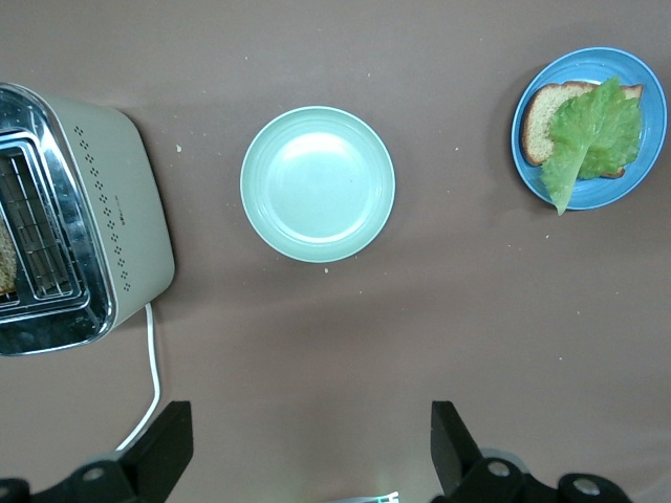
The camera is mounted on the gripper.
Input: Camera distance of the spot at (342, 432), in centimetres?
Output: I'd estimate 63.0cm.
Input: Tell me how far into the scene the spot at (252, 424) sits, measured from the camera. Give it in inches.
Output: The camera is 24.6in from the spot at (252, 424).
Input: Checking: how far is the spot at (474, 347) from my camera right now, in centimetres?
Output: The camera is 60.1cm from the spot at (474, 347).
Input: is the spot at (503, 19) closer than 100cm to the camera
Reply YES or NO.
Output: YES.
